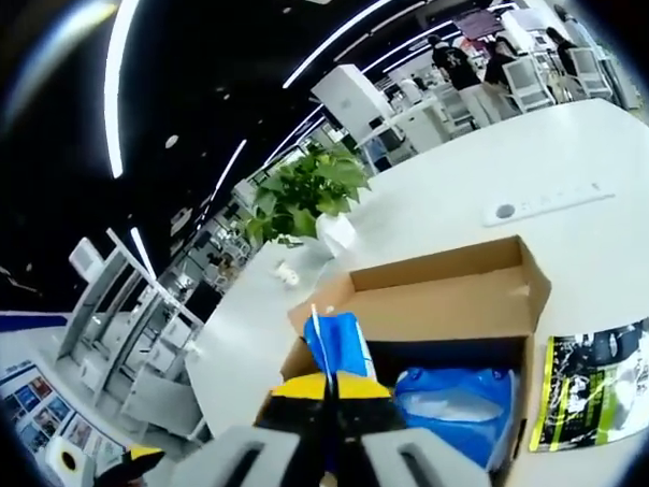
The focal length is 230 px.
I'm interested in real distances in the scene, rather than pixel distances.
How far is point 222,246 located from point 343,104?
16.586ft

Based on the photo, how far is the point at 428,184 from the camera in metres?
0.603

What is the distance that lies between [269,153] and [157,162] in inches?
145.93

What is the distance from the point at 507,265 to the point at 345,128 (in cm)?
595.6

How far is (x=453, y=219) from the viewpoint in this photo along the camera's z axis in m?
0.404

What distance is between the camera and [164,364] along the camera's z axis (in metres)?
1.521

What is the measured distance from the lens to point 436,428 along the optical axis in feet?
0.393

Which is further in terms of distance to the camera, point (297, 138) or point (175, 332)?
point (297, 138)

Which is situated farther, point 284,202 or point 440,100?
point 440,100

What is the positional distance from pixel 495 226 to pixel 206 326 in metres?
1.509

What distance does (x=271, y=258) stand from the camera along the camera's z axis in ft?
4.138

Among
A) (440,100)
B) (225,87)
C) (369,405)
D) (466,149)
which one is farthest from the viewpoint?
(225,87)

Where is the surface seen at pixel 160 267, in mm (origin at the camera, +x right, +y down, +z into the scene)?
(-4696, 539, 5230)

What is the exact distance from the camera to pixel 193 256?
18.789 ft

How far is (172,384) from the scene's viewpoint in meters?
0.985

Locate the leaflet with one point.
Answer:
(592, 383)

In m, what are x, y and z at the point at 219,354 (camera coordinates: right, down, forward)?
(-0.411, 0.417, 0.733)

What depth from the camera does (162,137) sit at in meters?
2.272
